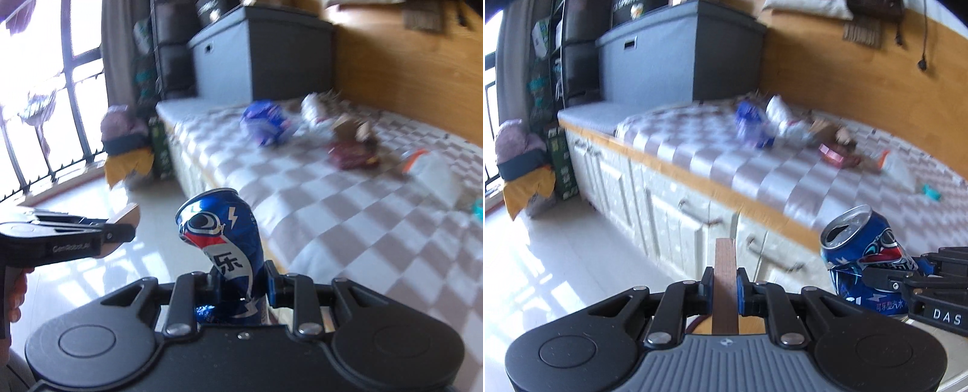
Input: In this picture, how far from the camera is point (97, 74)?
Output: 51.4 inches
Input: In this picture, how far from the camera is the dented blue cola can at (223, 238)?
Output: 4.4 inches
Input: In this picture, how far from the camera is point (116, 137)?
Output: 47.1 inches
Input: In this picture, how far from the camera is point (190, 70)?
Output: 43.9 inches
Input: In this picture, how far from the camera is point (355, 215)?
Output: 8.6 inches
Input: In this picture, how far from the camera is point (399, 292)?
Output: 5.4 inches
